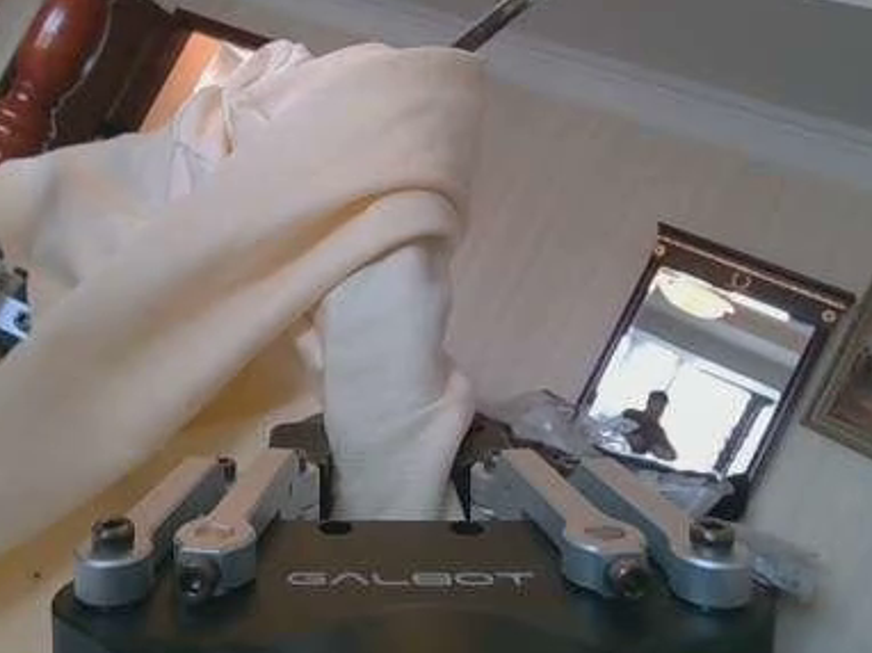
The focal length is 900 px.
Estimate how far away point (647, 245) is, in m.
3.718
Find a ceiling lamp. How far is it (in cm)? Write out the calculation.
Location: (695, 297)
Opposite edges: (660, 274), (723, 316)
Size in the image = √((723 - 660)² + (316 - 274)²) = 76 px
True size ≈ 28.3 cm
Depth = focal length × true size / size in the image = 900 × 28.3 / 76 = 335.1 cm
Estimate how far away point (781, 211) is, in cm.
349.1
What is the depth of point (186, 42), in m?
5.635
